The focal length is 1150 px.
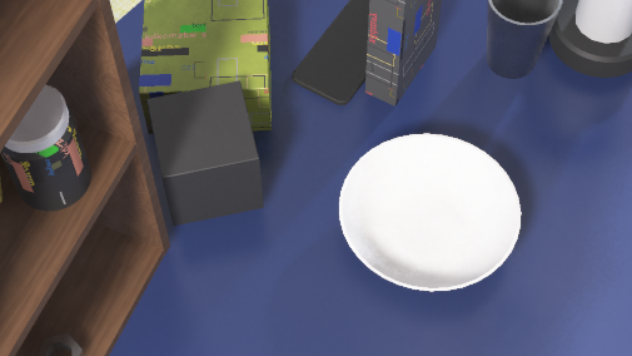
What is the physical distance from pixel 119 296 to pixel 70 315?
51mm

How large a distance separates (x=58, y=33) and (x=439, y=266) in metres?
0.50

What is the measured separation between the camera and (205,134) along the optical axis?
3.655ft

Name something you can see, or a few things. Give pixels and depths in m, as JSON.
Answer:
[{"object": "phone", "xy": [338, 54], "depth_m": 1.273}, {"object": "box", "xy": [208, 48], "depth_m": 1.192}]

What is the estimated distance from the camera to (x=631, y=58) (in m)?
1.24

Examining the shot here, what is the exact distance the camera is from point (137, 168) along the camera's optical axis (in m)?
1.02

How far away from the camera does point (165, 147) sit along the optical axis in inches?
43.58

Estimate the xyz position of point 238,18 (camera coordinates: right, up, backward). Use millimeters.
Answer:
(-82, 169, -1211)

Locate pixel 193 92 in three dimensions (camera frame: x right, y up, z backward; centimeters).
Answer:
(-12.2, 8.5, -114.0)

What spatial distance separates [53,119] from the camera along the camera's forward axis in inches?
33.94

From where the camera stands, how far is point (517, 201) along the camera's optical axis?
113.8 cm

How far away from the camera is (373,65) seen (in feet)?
3.96

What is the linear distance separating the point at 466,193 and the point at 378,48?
171mm

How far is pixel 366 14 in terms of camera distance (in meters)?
1.30
